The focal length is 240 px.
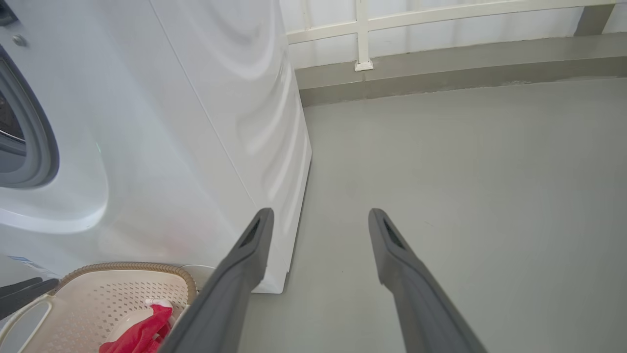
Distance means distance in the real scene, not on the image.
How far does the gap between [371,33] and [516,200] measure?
938mm

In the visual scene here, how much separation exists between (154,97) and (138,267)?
1.070 feet

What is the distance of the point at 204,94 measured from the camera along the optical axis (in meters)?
0.24

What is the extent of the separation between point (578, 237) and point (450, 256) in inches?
9.63

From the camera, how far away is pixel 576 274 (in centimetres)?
38.9

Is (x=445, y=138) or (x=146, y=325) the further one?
(x=445, y=138)

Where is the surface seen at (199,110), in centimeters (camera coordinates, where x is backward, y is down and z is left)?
(-23.1, -8.4, 10.9)

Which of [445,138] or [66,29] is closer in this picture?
[66,29]

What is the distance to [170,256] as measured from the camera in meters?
0.37

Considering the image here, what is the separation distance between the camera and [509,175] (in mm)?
568

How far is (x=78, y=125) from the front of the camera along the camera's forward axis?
8.82 inches

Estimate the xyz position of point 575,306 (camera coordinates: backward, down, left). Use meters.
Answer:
(-0.359, 0.175, -0.421)

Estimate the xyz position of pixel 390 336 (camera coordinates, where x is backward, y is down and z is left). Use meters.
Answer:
(-0.385, 0.227, -0.127)

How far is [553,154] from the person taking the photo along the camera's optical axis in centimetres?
58.4

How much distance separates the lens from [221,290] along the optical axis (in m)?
0.07

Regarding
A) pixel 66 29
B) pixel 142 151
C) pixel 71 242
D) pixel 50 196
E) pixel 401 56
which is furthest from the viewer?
pixel 401 56

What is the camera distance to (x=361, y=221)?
55.7cm

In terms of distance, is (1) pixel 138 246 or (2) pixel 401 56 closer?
(1) pixel 138 246

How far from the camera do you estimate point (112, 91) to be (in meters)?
0.18

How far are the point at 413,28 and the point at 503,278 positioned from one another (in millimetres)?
1081

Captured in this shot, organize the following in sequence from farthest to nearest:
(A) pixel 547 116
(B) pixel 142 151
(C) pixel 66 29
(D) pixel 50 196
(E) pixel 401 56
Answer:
(E) pixel 401 56 → (A) pixel 547 116 → (D) pixel 50 196 → (B) pixel 142 151 → (C) pixel 66 29

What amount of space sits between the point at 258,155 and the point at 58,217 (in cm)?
32.5

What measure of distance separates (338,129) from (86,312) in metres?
0.81
